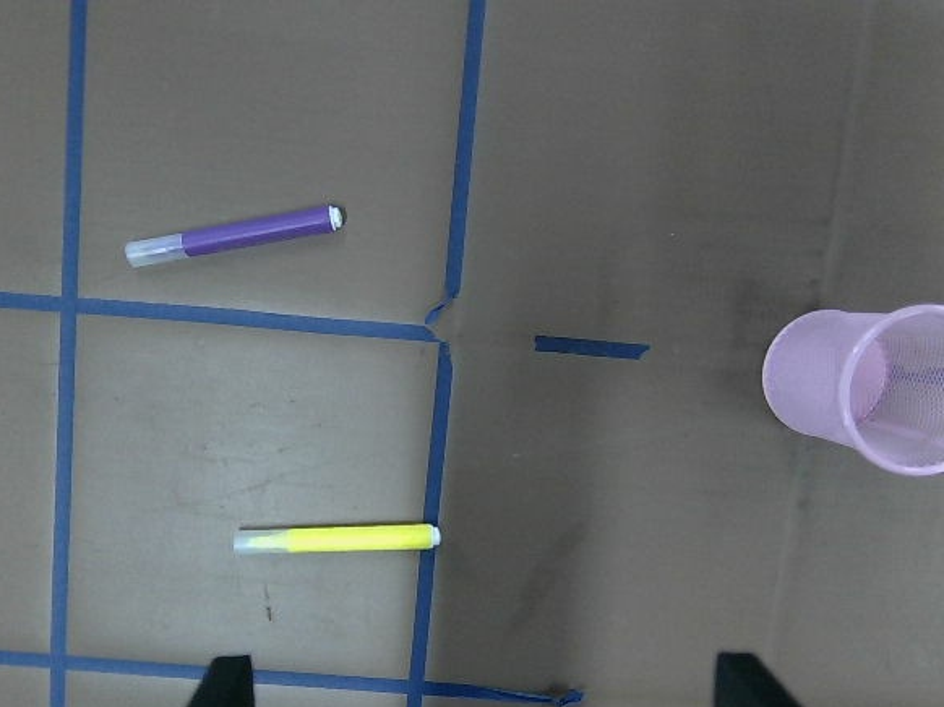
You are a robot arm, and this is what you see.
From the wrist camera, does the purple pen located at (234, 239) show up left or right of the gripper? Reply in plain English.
Looks like left.
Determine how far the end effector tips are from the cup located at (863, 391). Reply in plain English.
About 41.4 centimeters from the cup located at (863, 391).
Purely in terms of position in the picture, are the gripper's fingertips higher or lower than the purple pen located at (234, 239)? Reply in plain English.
In the picture, the gripper's fingertips appear lower than the purple pen located at (234, 239).
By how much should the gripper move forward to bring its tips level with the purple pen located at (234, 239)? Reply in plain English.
31.5 centimeters in the pointing direction.
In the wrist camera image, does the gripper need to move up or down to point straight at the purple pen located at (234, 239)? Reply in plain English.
Shift up, then it points at the purple pen located at (234, 239).
